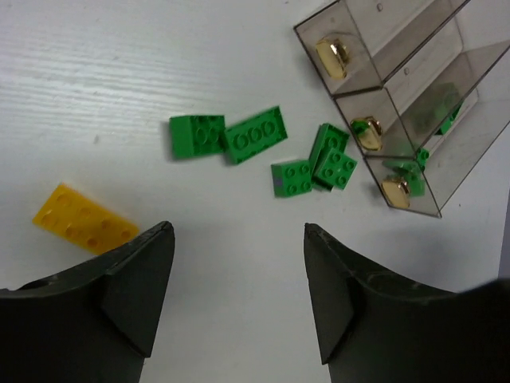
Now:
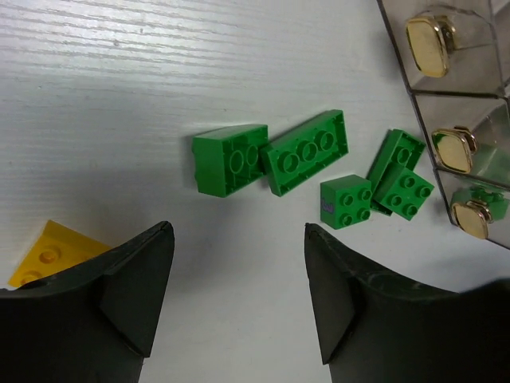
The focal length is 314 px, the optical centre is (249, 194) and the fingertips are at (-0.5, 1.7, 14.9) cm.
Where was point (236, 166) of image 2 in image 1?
[201, 139]
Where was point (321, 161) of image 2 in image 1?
[268, 144]
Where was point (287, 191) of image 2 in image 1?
[241, 161]
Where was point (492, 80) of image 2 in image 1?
[374, 77]
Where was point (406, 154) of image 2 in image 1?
[335, 142]
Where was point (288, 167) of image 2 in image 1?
[242, 146]
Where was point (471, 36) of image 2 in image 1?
[354, 49]
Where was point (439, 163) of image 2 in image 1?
[363, 150]
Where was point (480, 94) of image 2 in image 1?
[371, 88]
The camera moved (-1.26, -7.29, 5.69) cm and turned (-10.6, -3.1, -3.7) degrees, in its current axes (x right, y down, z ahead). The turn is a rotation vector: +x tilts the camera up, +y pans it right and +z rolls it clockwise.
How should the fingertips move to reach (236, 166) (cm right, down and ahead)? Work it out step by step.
Same point in image 1: (201, 139)
Lens distortion: small
Corrected for the turn = (201, 139) rotated by (10.6, 3.1, 3.7) degrees = (222, 74)
Disparity in y = 74 - 166 = -92 px
Pixels from centre = 74 - 194 = -120 px
Depth = (focal length · move down - pixels from centre · move ahead) / disparity = (314 · (-7.29) - (-120) · 5.69) / (-92) = (-2289.06 - (-682.8)) / (-92) = -1606.26 / (-92) = 17.5 cm
Right of the camera = (x - centre x) · depth / focal length = (236 - 249) · 17.5 / 314 = -0.7 cm
Down from the camera = (y - centre y) · depth / focal length = (166 - 194) · 17.5 / 314 = -1.6 cm
Offset = (right, down, depth) - fingertips = (-0.7, -1.6, 17.5) - (-0.5, 1.7, 14.9) = (-0.2, -3.3, 2.6) cm
If I closed now, would that point be between the fingertips? no
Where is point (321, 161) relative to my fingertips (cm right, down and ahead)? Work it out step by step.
Same point in image 1: (268, 144)
Lens distortion: small
Corrected for the turn = (268, 144) rotated by (10.6, 3.1, 3.7) degrees = (292, 83)
Disparity in y = 83 - 161 = -78 px
Pixels from centre = 83 - 194 = -111 px
Depth = (focal length · move down - pixels from centre · move ahead) / disparity = (314 · (-7.29) - (-111) · 5.69) / (-78) = (-2289.06 - (-631.59)) / (-78) = -1657.47 / (-78) = 21.2 cm
Right of the camera = (x - centre x) · depth / focal length = (321 - 249) · 21.2 / 314 = 4.9 cm
Down from the camera = (y - centre y) · depth / focal length = (161 - 194) · 21.2 / 314 = -2.2 cm
Offset = (right, down, depth) - fingertips = (4.9, -2.2, 21.2) - (-0.5, 1.7, 14.9) = (5.4, -3.9, 6.3) cm
If I closed now, would that point be between the fingertips? no
